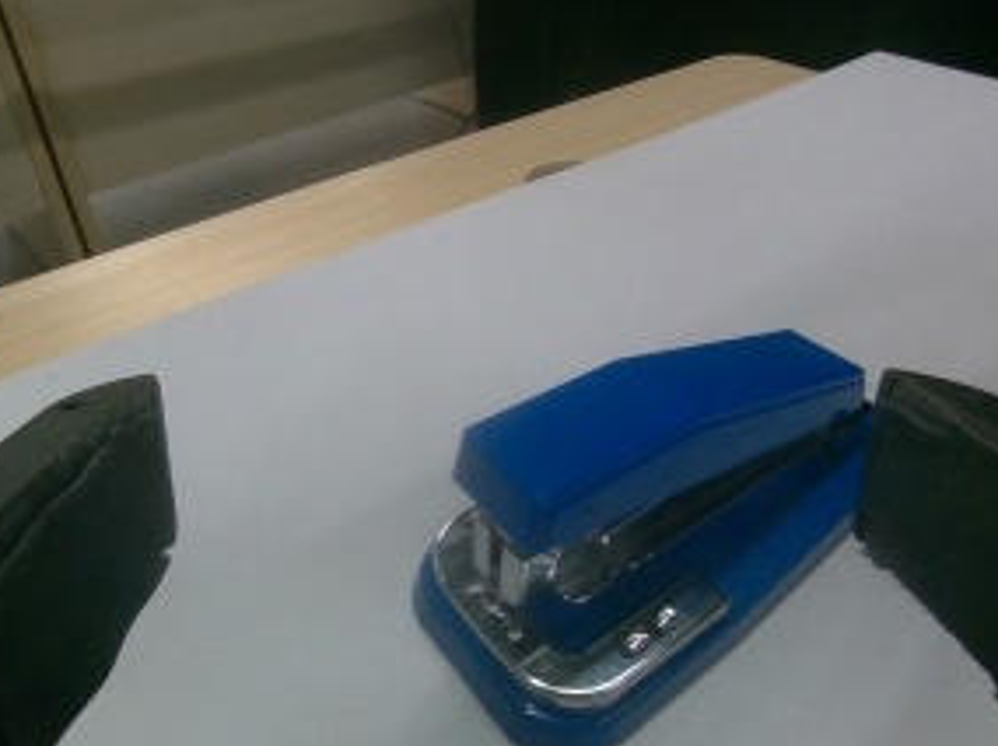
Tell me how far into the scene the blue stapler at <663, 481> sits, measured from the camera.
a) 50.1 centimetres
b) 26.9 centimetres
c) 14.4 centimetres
c)
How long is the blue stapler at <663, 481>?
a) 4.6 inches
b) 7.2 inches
a)
